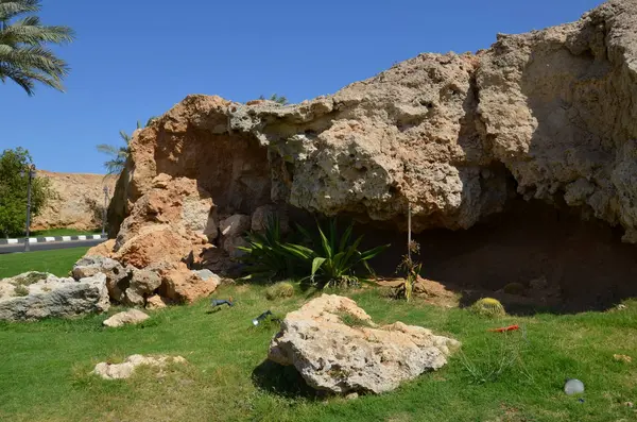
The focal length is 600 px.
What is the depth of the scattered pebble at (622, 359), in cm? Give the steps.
Opposite edges: (612, 356), (631, 360)
Actual size ≈ 19.9 cm
Apparent size = √((631 − 612)² + (360 − 356)²) = 19 px
Depth = focal length × actual size / apparent size = 600 × 19.9 / 19 = 628.4 cm
